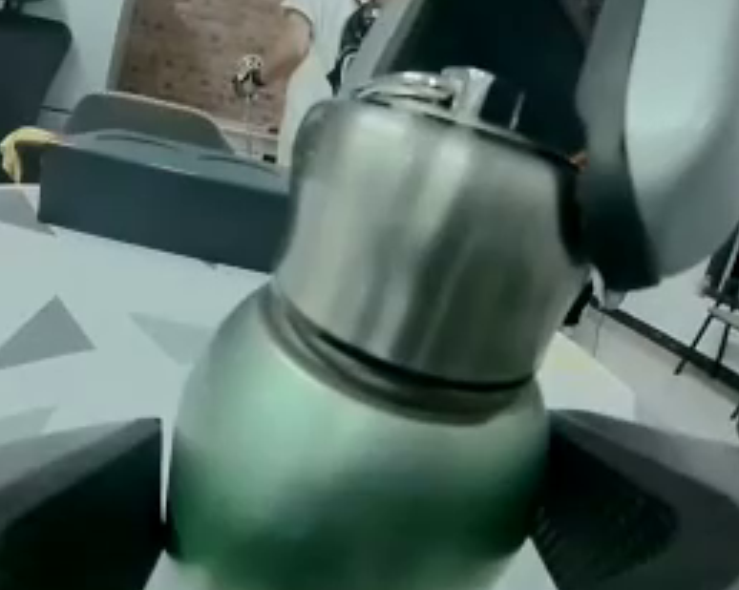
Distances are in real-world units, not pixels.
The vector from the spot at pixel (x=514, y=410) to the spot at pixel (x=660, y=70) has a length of 68 mm.
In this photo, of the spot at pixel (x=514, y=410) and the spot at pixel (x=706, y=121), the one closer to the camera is the spot at pixel (x=706, y=121).
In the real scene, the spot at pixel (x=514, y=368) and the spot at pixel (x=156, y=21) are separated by 2432 mm, point to point.
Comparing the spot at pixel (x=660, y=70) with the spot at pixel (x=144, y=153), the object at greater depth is the spot at pixel (x=144, y=153).
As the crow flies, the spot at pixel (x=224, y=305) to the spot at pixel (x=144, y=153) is 170 mm.
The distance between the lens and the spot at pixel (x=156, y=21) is 1750 mm.
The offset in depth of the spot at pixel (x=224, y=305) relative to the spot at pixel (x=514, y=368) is 201 mm.
